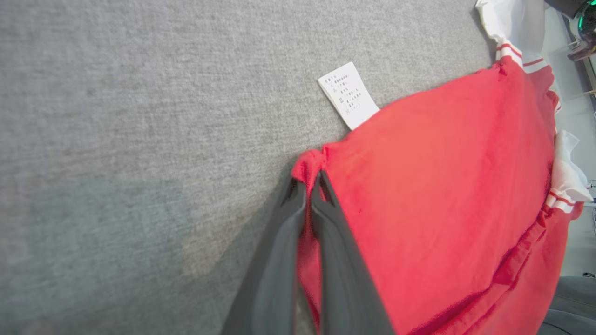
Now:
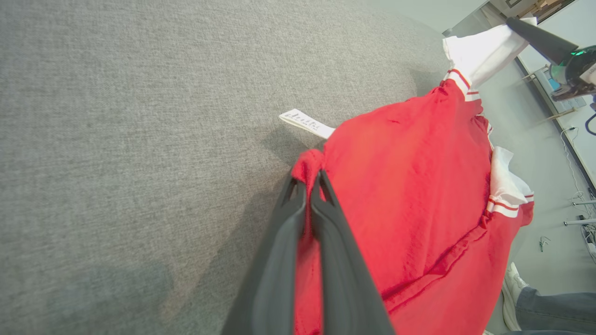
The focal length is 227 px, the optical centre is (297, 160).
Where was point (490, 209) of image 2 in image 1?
[550, 204]
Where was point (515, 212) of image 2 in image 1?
[571, 207]
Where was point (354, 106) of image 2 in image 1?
[433, 72]
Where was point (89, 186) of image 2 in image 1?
[98, 190]
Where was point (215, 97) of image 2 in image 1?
[269, 51]
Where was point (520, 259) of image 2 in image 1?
hidden
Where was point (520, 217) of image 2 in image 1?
[572, 212]
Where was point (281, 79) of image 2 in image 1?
[352, 28]
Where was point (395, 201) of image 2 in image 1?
[467, 198]
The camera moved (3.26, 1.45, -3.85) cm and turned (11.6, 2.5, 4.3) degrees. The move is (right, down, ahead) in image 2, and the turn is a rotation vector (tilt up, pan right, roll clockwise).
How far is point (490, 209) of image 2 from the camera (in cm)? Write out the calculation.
Match in image 1: (550, 204)
Lens distortion: too large to triangulate
Depth ≈ 26.4 cm
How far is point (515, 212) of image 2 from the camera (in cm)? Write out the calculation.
Match in image 1: (571, 207)
Lens distortion: too large to triangulate
Depth ≈ 27.8 cm
